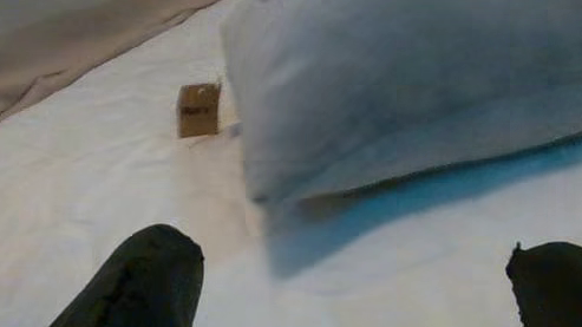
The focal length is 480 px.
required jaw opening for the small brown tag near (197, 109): 3.6 cm
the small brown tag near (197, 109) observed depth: 43.5 cm
